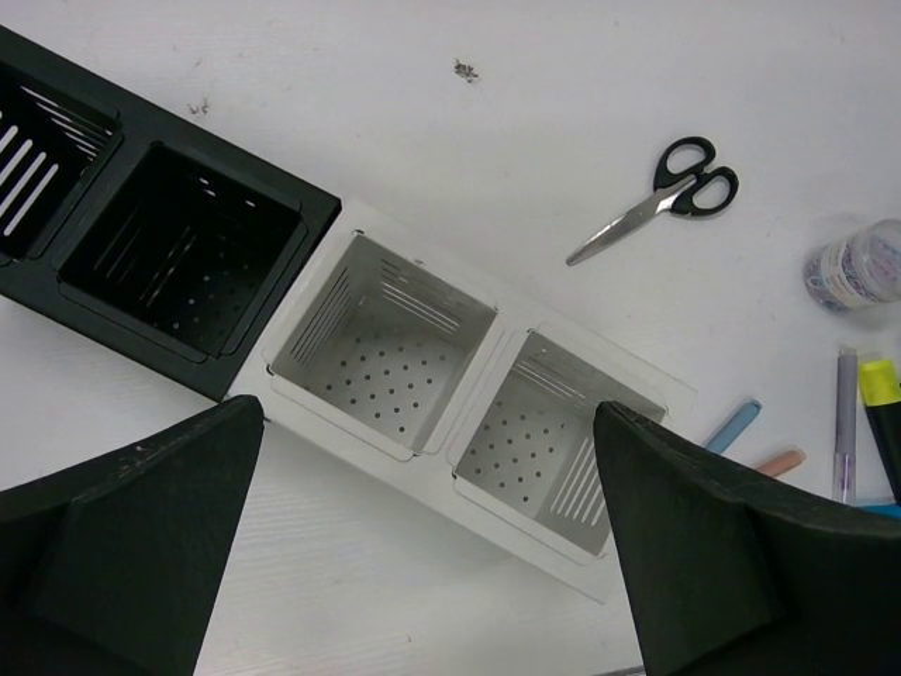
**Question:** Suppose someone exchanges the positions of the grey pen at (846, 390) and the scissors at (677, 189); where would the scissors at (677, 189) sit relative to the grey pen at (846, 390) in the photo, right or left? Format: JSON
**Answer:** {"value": "right"}

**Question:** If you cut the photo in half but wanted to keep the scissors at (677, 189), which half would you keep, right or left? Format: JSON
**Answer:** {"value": "right"}

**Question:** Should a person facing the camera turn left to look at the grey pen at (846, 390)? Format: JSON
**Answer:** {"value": "yes"}

